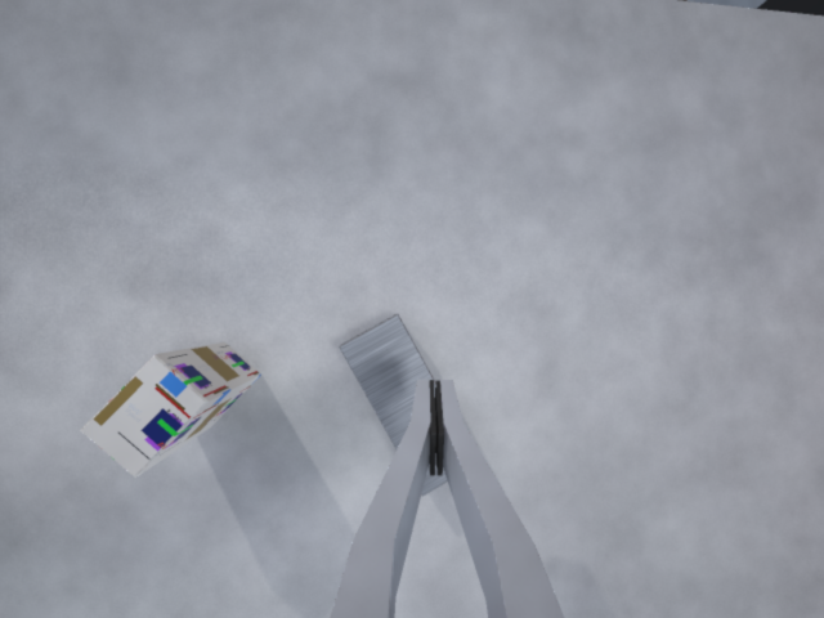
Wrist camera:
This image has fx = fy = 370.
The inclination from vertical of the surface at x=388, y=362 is 90°.
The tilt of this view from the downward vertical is 5°.
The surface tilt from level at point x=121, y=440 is 0°.
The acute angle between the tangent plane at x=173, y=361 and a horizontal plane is 89°.
